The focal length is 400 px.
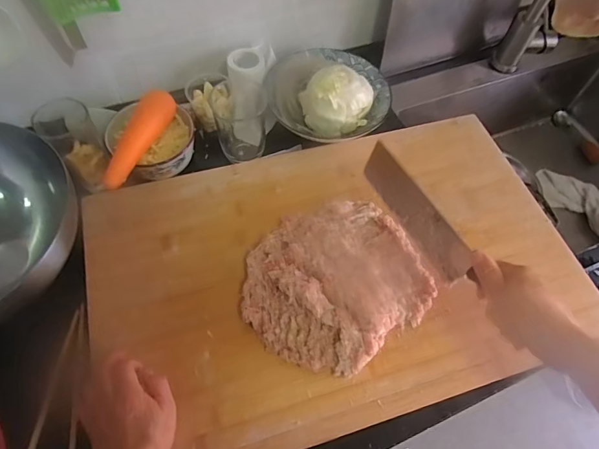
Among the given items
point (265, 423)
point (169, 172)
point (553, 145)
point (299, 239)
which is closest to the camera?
point (265, 423)

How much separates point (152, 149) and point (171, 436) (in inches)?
14.55

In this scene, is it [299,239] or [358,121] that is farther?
[358,121]

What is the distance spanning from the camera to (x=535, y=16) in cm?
68.4

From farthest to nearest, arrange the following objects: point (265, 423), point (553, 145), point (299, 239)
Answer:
1. point (553, 145)
2. point (299, 239)
3. point (265, 423)

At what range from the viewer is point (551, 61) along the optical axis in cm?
84.6

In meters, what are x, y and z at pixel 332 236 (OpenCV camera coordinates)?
(0.044, 0.016, 0.538)

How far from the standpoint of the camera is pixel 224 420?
1.467ft

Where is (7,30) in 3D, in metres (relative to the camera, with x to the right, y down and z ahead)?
(-0.296, -0.196, 0.405)

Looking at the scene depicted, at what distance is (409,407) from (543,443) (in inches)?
34.93

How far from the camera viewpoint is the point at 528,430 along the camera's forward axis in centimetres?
109.1

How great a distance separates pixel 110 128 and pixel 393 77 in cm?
54.4

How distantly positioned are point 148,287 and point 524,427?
110.7 centimetres

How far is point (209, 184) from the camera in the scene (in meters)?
0.592

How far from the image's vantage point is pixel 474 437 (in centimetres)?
111.4

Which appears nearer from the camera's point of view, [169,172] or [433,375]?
[433,375]

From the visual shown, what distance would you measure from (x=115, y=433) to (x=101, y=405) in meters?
0.032

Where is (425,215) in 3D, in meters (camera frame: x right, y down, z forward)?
(0.147, -0.010, 0.465)

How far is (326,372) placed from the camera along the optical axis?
47.2 centimetres

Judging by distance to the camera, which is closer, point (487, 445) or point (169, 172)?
point (169, 172)

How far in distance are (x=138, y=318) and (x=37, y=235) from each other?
0.604 ft

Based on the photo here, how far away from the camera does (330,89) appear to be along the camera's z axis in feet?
1.873

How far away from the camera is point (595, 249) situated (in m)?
0.587
